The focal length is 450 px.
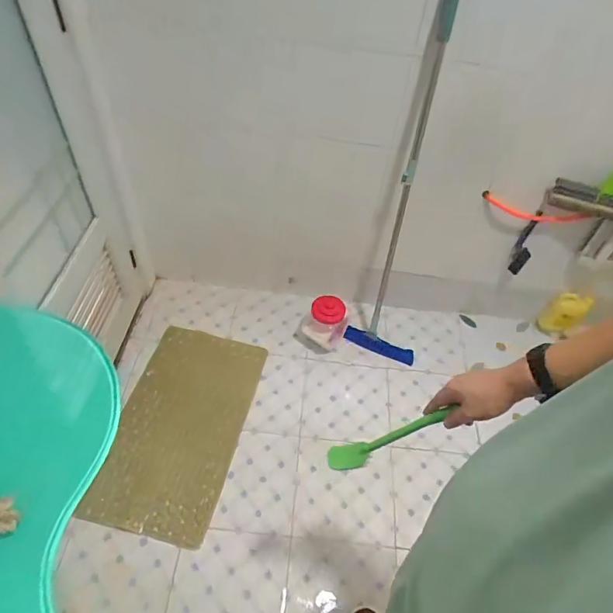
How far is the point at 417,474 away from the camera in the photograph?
54.38 inches

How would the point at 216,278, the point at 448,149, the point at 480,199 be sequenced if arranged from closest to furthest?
the point at 448,149 → the point at 480,199 → the point at 216,278

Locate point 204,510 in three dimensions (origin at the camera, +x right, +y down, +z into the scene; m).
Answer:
(-0.302, 0.605, 1.325)

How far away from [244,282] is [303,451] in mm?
760

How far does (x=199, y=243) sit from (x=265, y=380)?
0.572 metres

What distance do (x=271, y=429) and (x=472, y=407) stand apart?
0.972 meters

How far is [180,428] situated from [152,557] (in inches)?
16.78

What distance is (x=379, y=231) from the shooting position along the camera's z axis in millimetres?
1620

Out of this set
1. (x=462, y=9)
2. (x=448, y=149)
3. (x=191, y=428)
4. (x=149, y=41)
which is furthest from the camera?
(x=191, y=428)

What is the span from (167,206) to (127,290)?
1.072ft

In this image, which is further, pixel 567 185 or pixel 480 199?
pixel 480 199

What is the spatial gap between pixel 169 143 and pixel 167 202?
254 millimetres

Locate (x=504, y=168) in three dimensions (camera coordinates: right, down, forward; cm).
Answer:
(53.8, -37.3, 121.5)

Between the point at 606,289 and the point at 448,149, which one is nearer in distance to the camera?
the point at 448,149

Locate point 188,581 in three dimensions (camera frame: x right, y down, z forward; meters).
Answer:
(-0.321, 0.747, 1.216)

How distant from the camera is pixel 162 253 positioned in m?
1.703

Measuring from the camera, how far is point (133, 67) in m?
1.062

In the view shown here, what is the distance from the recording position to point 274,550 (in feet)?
4.150

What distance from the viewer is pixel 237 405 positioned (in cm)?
163.5

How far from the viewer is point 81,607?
43.00 inches

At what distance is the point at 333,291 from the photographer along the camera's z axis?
192.5 cm

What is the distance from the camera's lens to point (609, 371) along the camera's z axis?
30.3 centimetres

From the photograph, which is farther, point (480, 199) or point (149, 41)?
point (480, 199)
